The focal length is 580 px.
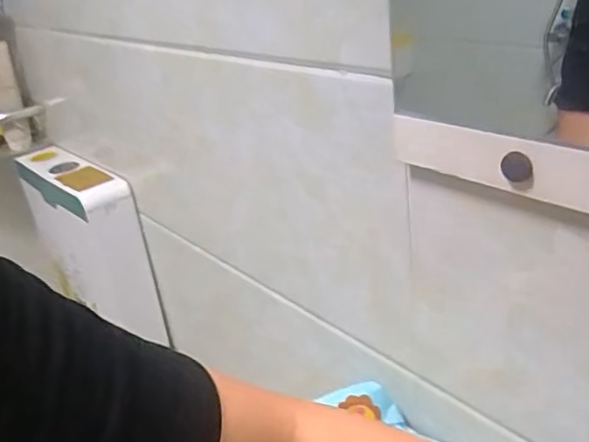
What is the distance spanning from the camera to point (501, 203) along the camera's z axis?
1.308 ft

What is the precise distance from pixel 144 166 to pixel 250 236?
0.951 ft

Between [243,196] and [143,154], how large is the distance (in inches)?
10.79

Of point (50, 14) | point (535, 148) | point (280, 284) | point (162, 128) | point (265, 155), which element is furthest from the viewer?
point (50, 14)

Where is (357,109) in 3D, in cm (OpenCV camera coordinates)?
(5.1, -9.0, 45.9)

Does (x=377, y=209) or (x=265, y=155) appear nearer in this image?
(x=377, y=209)

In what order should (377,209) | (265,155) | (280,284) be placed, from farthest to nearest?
(280,284) → (265,155) → (377,209)

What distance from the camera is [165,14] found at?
66.3 centimetres

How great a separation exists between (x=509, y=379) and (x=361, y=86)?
273mm

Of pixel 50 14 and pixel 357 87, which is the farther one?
pixel 50 14

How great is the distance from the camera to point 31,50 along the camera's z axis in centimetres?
115.6

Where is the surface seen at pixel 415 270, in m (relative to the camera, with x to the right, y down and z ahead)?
(0.108, 0.043, 0.514)

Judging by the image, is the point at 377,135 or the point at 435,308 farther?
the point at 435,308

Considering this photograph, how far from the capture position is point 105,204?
99.5cm

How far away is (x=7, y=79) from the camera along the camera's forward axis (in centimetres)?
117.2

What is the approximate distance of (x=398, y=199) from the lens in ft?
1.58

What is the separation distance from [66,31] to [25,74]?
0.34 m

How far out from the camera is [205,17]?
617mm

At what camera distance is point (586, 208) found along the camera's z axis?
0.35 meters

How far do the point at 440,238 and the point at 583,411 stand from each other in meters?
0.16

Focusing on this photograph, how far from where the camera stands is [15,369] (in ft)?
0.73

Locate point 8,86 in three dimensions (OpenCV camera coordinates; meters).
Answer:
(-0.584, -0.277, 1.173)

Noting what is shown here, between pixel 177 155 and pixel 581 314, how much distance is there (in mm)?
589
